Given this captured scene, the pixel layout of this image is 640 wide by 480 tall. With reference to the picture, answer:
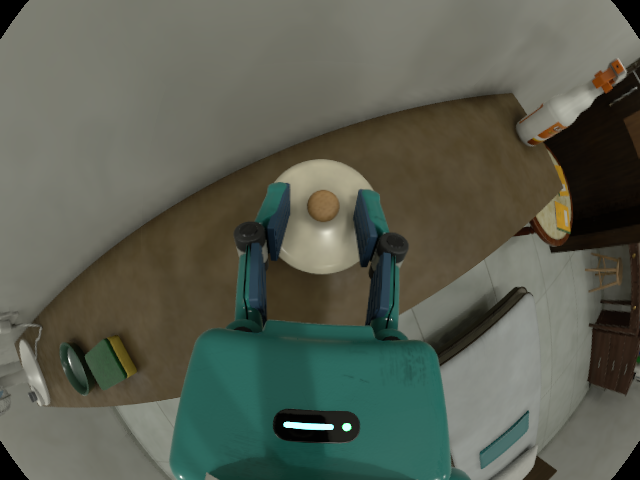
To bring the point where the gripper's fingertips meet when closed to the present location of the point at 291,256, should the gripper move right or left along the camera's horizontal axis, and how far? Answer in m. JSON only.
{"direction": "left", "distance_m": 0.022}

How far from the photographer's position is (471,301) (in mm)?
1143

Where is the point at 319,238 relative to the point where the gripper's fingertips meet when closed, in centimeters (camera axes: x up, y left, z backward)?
(-1.4, 0.2, -2.3)

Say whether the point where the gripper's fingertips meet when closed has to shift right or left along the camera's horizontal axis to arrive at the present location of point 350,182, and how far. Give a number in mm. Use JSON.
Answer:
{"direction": "right", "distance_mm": 21}

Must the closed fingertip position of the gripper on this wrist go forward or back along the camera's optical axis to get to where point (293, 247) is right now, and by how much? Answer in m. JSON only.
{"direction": "forward", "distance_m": 0.024}

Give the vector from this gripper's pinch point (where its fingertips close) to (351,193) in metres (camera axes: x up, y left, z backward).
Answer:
(0.019, -0.022, -0.028)

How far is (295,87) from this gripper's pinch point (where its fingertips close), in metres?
0.122

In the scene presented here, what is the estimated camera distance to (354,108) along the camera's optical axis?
0.766 feet

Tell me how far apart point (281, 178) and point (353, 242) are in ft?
0.237

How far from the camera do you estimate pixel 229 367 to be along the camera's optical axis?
0.151 feet

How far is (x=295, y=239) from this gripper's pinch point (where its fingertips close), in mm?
34

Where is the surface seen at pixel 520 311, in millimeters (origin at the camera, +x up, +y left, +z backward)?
(-357, -1000, -783)

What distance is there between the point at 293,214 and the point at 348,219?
0.039m

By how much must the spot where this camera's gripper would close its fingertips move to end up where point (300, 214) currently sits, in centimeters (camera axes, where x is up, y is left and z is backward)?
(0.2, 1.5, -2.4)

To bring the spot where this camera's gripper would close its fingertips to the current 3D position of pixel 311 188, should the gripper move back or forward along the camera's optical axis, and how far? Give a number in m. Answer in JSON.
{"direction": "forward", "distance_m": 0.026}

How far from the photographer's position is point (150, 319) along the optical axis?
0.232 m

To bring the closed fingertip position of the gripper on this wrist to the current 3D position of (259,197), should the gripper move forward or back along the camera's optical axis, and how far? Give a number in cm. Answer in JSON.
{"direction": "forward", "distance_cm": 11.8}

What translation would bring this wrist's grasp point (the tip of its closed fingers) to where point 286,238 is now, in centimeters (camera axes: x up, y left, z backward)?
(-1.4, 2.5, -2.4)

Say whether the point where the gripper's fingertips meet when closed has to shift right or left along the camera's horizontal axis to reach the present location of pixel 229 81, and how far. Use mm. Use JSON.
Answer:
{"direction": "left", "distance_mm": 67}

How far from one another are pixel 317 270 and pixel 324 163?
0.081m
